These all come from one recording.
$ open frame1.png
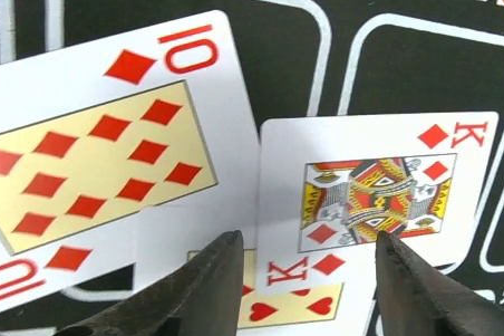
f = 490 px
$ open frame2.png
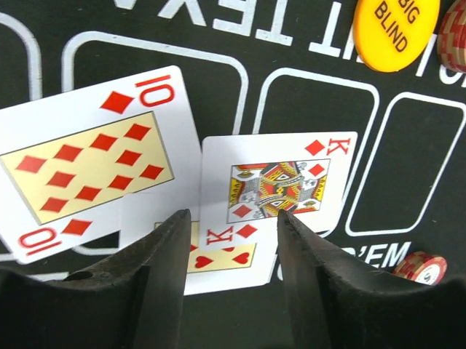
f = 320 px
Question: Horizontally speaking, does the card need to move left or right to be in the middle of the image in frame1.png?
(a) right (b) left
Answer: (a)

